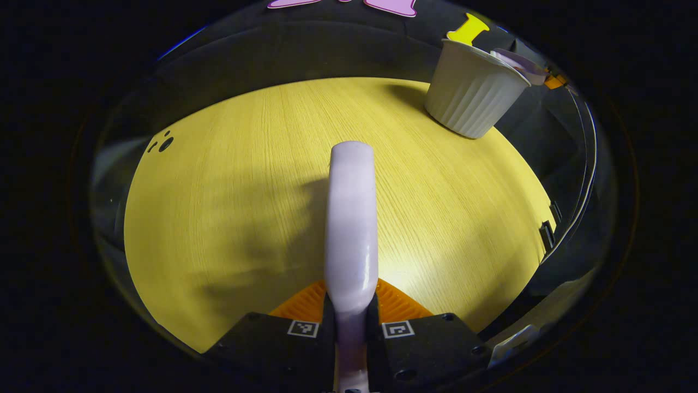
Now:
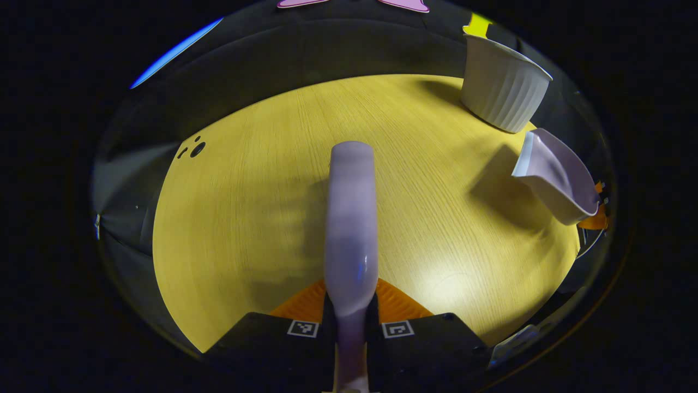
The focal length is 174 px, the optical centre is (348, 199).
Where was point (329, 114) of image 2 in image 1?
[289, 115]
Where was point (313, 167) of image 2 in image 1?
[267, 166]
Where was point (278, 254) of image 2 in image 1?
[232, 246]
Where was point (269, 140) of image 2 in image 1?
[232, 138]
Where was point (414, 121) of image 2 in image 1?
[370, 124]
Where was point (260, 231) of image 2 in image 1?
[217, 225]
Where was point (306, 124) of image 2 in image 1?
[267, 124]
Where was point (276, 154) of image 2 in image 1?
[236, 152]
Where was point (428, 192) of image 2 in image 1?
hidden
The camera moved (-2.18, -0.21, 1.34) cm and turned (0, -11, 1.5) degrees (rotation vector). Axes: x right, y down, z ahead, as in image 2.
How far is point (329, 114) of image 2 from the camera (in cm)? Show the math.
Match in image 1: (289, 115)
Lens distortion: too large to triangulate
Estimated depth ≈ 25.0 cm
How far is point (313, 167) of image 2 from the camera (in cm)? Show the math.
Match in image 1: (267, 166)
Lens distortion: too large to triangulate
Estimated depth ≈ 20.5 cm
